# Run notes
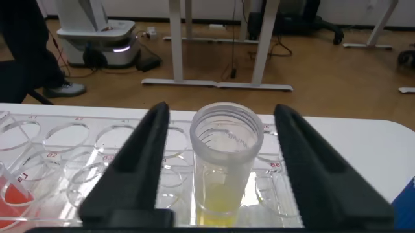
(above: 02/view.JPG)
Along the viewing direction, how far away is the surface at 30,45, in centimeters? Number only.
121

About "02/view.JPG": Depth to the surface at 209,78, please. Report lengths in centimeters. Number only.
177

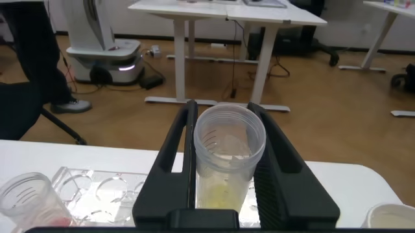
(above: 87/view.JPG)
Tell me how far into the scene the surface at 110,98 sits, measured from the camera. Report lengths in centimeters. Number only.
174

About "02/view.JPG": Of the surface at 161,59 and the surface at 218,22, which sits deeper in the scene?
surface at 218,22

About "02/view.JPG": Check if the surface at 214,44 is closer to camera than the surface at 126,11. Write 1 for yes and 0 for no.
1

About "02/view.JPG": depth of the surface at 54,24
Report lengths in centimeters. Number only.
270

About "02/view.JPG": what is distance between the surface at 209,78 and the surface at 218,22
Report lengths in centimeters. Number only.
154

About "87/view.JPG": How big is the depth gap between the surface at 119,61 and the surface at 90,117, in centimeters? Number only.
28

